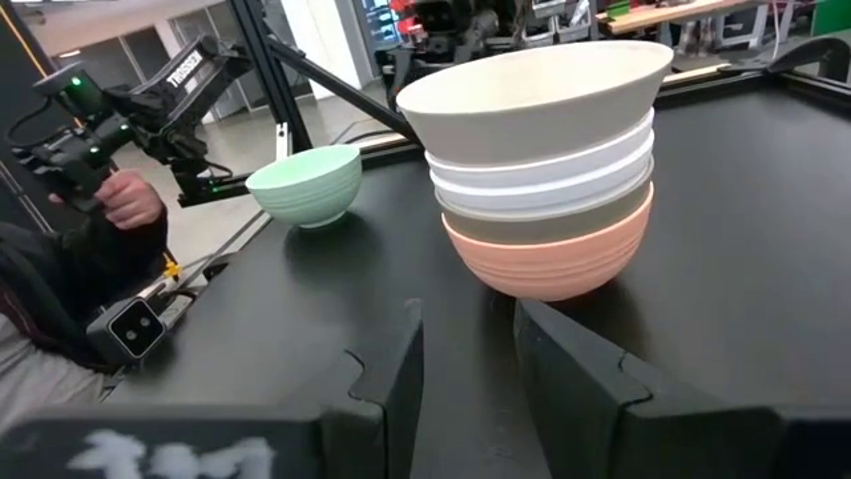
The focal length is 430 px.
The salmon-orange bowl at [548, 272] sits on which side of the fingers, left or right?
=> Right.
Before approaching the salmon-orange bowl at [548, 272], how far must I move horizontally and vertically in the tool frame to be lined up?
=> Right: 65 mm and down: 55 mm.
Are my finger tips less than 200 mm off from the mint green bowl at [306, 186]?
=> Nope.
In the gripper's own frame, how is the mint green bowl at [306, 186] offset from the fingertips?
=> Left: 149 mm, down: 58 mm and forward: 391 mm.
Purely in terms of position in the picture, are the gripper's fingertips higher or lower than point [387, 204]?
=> Lower.
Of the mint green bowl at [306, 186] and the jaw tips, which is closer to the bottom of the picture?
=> The jaw tips.
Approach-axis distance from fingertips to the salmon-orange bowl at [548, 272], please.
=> ~148 mm.
